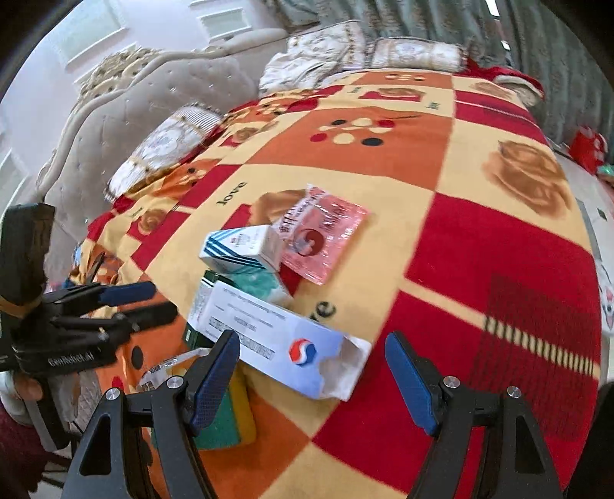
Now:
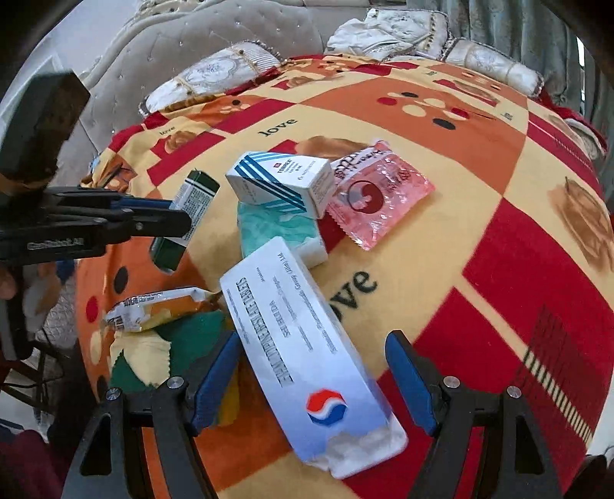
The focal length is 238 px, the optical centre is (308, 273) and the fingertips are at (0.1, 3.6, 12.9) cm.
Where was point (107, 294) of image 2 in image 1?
[128, 372]
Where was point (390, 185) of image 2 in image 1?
[329, 224]
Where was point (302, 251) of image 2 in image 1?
[270, 300]
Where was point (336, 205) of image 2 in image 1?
[289, 256]
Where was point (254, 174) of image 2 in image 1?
[219, 251]
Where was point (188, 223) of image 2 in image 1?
[175, 310]
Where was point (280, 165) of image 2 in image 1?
[235, 239]
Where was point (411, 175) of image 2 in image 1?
[345, 208]
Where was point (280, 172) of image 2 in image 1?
[237, 246]
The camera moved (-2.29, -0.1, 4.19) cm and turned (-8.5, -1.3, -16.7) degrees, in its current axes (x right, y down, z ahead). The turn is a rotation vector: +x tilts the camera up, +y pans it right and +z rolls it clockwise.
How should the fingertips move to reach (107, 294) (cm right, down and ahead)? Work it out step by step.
Match in image 1: (128, 372)
Lens distortion: too large to triangulate
Estimated depth ≈ 18.2 cm
Right of the camera ≈ -21.2 cm
Down from the camera ≈ 2.2 cm
From the fingertips = (right, down, depth) − fingertips = (-21.2, 2.2, 18.2) − (0.1, 3.6, 12.9) = (-21.3, -1.4, 5.3) cm
Between the fingers? no
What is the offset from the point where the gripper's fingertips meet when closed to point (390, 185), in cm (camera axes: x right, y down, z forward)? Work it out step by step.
Match in image 1: (329, 224)
Lens distortion: too large to triangulate
Estimated depth ≈ 16.3 cm
Right of the camera ≈ 6.2 cm
Down from the camera ≈ -6.6 cm
From the fingertips = (right, down, depth) − fingertips = (6.2, -6.6, 16.3) − (0.1, 3.6, 12.9) = (6.1, -10.2, 3.4) cm
Between the fingers? no
